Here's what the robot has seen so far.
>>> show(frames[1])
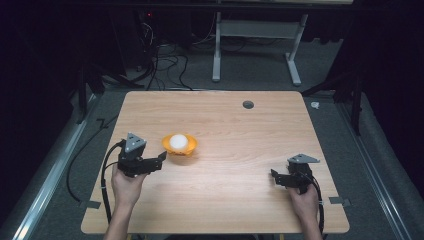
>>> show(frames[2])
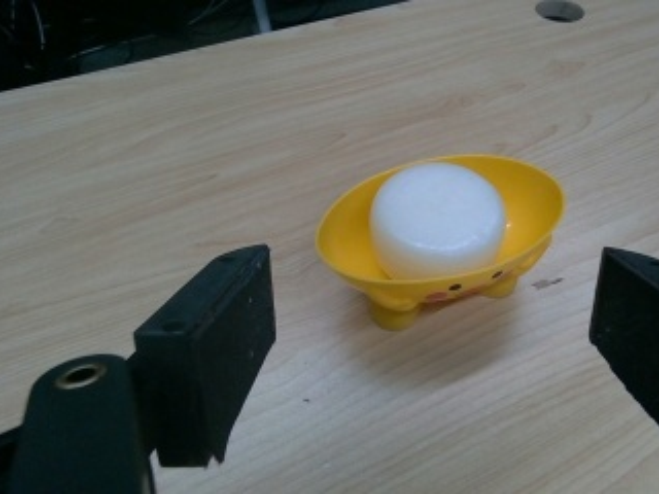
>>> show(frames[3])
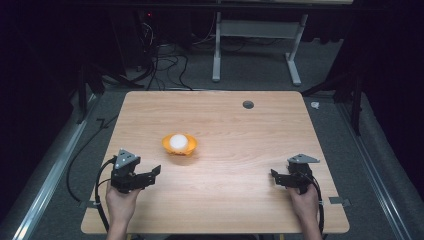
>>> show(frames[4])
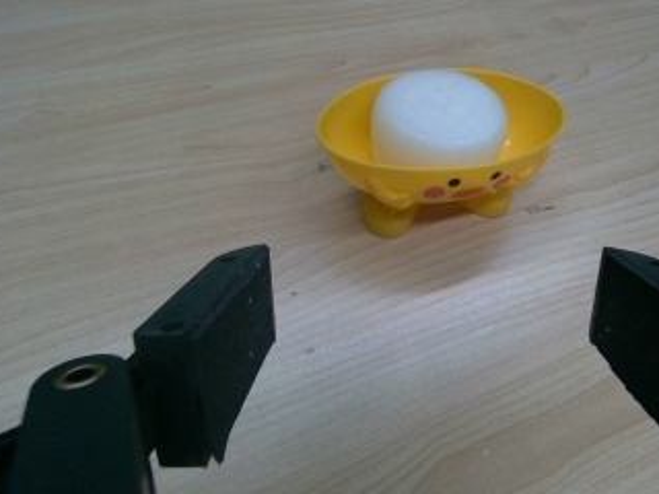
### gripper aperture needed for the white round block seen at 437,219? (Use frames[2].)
63 millimetres

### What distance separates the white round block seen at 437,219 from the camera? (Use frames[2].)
206 millimetres

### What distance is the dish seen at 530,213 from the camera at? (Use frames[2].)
239 millimetres

